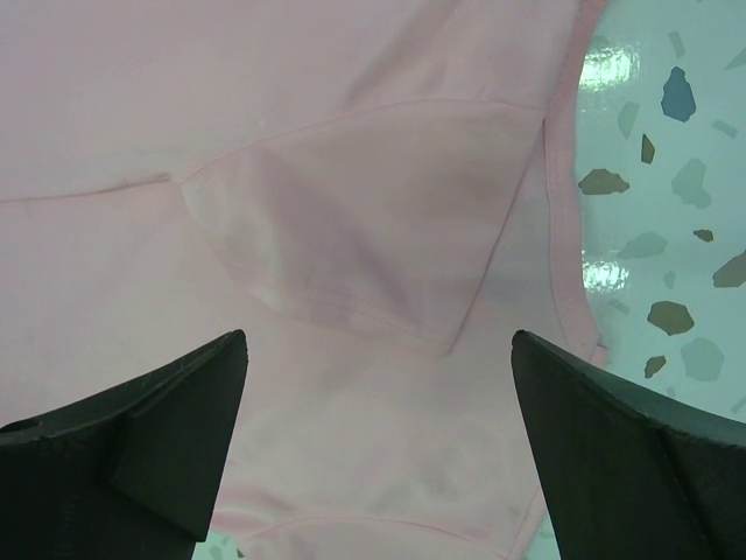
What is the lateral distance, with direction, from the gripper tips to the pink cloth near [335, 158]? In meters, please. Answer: Left: 0.022 m.
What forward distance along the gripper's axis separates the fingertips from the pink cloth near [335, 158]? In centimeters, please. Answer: 11.2 cm.
